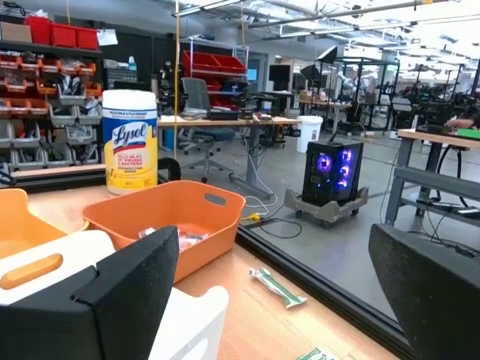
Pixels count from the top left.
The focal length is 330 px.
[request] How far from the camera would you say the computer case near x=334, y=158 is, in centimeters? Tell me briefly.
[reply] The camera is separated from the computer case near x=334, y=158 by 240.3 cm.
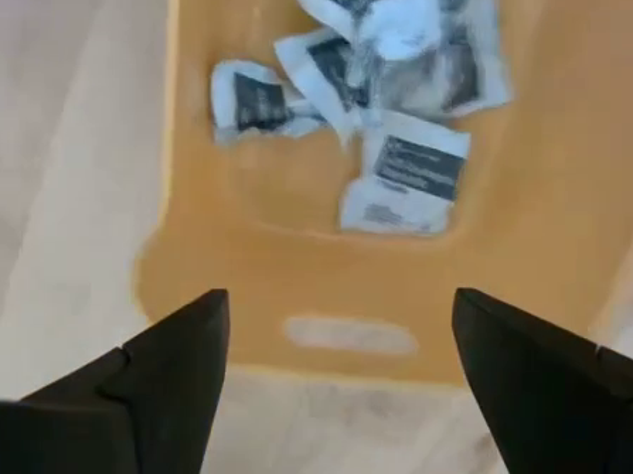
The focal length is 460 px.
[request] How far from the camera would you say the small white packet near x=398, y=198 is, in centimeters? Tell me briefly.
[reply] The camera is separated from the small white packet near x=398, y=198 by 19.4 cm.
